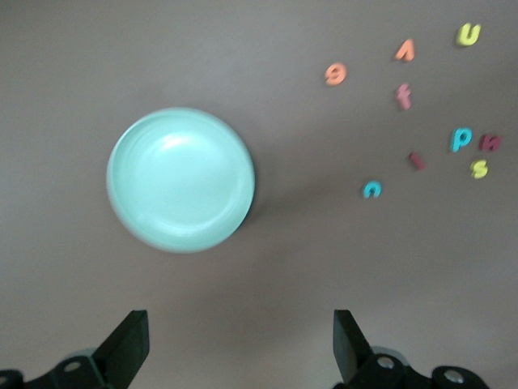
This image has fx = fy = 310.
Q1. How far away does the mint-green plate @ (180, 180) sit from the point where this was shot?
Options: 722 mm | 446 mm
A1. 446 mm

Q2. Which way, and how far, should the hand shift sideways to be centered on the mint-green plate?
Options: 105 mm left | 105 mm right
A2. 105 mm left

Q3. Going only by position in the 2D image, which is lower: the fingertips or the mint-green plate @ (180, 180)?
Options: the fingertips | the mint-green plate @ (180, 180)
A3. the fingertips

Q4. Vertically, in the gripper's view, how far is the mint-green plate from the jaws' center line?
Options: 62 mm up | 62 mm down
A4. 62 mm up

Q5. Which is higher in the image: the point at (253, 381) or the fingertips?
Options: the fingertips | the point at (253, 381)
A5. the fingertips

